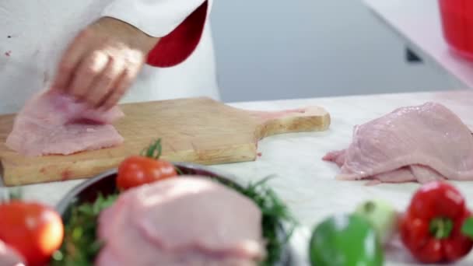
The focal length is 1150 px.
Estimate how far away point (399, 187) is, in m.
1.60
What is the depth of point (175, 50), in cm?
200.9
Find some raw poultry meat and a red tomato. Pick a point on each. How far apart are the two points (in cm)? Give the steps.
Raw poultry meat: pixel (62, 126), depth: about 171.5 cm
Red tomato: pixel (142, 171), depth: about 138.5 cm
Offset across the image: about 15.6 cm
Depth offset = 171.5 - 138.5 = 33.0 cm
Straight-line distance = sqrt(offset across the image^2 + depth offset^2) = sqrt(15.6^2 + 33.0^2) = 36.5 cm
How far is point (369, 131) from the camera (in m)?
1.65
